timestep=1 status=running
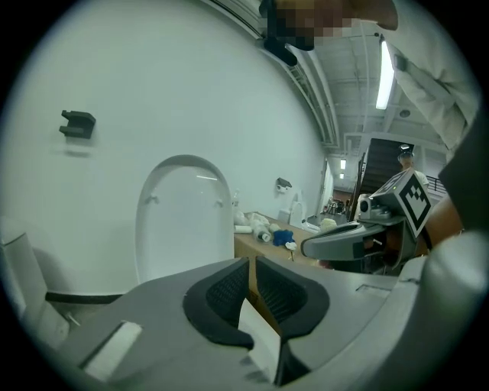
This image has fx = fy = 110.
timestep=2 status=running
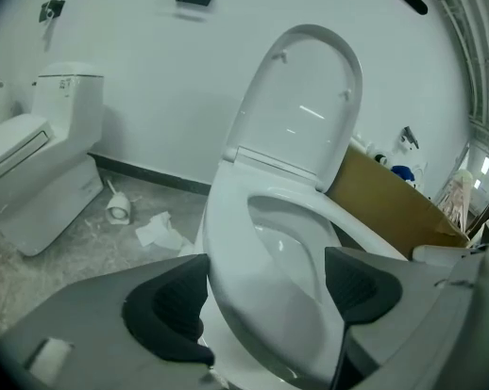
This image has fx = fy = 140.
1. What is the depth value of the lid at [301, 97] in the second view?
354mm
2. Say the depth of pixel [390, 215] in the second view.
249mm
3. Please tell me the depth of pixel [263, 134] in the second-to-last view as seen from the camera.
1013mm
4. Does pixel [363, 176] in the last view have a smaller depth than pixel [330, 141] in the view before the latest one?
yep
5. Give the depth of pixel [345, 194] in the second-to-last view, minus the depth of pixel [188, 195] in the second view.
2984mm
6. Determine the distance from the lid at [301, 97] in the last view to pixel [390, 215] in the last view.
421mm
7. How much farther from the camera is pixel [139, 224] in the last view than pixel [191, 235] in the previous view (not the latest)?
194mm
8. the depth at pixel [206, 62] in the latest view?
469mm
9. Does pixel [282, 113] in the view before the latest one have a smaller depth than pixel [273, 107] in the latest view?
nope
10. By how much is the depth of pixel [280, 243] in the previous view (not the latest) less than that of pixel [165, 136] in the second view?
137mm
